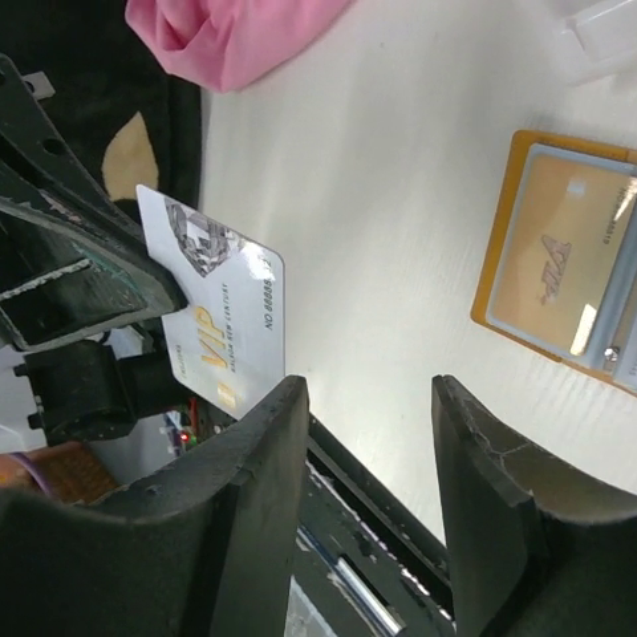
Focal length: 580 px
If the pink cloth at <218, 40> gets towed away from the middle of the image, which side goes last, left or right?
Right.
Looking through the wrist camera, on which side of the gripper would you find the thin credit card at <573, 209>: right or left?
Right.
